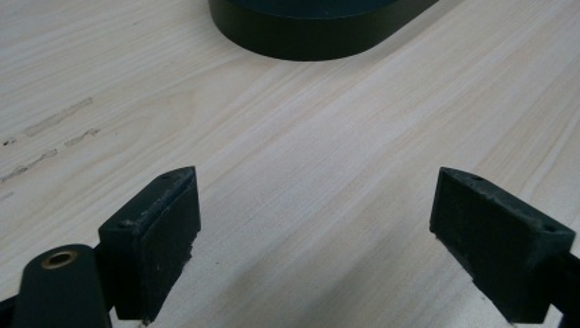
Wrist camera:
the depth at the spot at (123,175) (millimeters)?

157 millimeters.

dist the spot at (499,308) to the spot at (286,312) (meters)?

0.077 meters.

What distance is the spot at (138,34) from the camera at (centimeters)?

21.7 centimeters.

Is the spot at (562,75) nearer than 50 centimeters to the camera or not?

Yep.

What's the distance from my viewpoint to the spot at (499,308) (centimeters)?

7.4 centimeters.

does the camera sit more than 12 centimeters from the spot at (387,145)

Yep.

